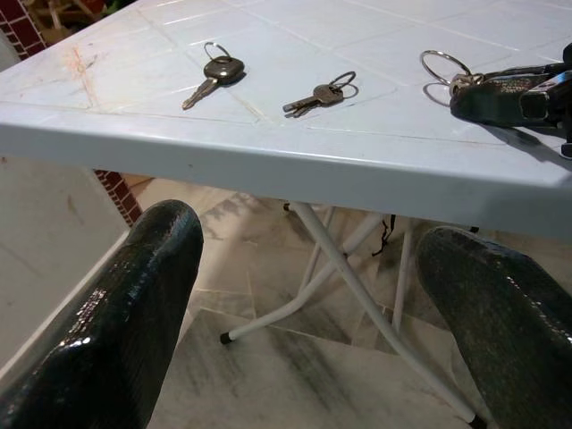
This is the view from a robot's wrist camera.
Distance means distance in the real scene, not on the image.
Euclidean distance the spot at (x=120, y=212) to the spot at (x=249, y=91):
0.904 m
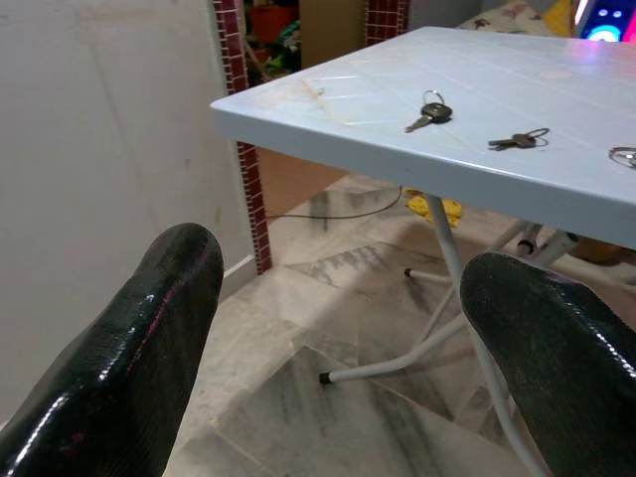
Euclidean distance the spot at (x=255, y=136) to the spot at (x=479, y=175):
0.300 m
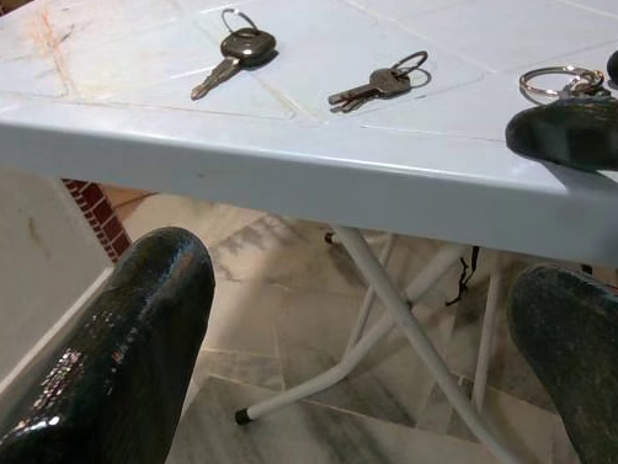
Euclidean distance the spot at (x=501, y=89) to the spot at (x=440, y=321):
0.802 m
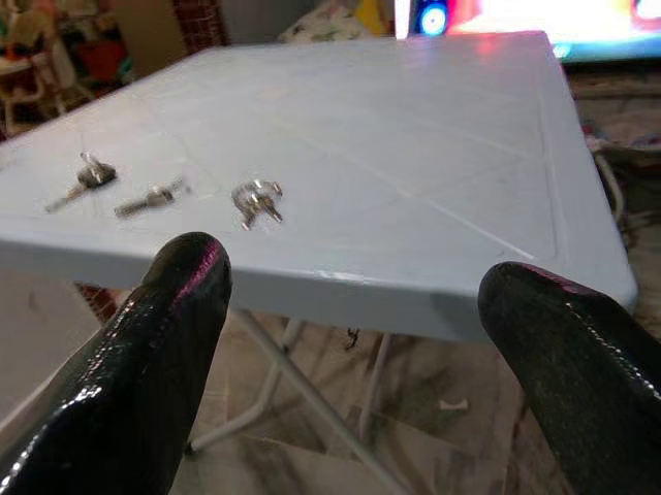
Euclidean distance the spot at (x=505, y=448) to the spot at (x=591, y=228):
0.764 m
